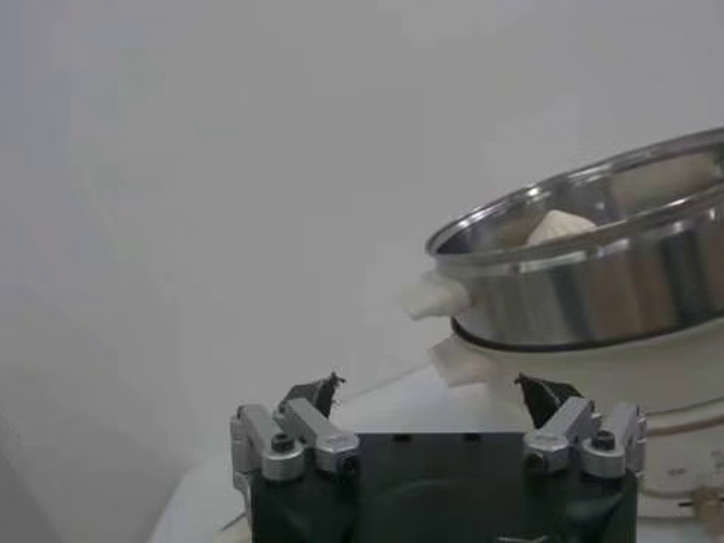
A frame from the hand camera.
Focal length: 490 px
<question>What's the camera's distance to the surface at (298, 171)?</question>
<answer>I'd say 65.1 centimetres.</answer>
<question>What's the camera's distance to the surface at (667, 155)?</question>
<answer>I'd say 43.9 centimetres.</answer>
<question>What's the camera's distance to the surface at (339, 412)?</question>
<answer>I'd say 69.1 centimetres.</answer>
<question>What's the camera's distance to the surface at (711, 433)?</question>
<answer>I'd say 29.1 centimetres.</answer>
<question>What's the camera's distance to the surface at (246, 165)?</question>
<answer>I'd say 64.5 centimetres.</answer>
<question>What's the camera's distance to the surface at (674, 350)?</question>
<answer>I'd say 28.4 centimetres.</answer>
